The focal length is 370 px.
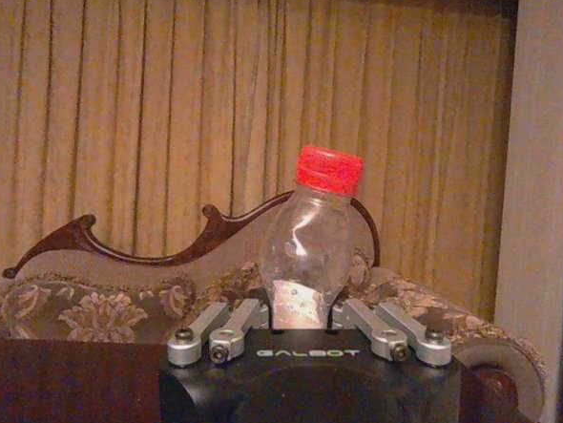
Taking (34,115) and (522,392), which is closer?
(522,392)

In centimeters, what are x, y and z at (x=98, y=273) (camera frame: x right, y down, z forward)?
(-79.4, 27.0, 160.4)

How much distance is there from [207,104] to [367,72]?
1002 millimetres

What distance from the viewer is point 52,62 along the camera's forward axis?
6.940 feet

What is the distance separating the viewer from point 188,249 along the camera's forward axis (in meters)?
1.757

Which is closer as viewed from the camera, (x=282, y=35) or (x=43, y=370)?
(x=43, y=370)

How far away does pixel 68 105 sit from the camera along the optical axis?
7.002 feet

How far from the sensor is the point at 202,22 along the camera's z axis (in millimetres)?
2184

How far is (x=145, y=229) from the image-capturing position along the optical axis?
223.0cm

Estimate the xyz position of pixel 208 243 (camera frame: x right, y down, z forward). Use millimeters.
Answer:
(-343, 148, 1754)

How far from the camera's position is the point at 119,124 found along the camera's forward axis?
85.33 inches

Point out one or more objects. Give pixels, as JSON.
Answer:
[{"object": "red cap", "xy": [329, 171]}]

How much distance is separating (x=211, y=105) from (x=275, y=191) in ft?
2.083

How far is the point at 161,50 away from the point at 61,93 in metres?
0.629

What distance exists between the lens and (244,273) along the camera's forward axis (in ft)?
4.953

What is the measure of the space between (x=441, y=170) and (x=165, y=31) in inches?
73.99

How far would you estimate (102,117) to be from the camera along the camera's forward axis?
2154 mm

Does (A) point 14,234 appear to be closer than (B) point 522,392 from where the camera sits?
No
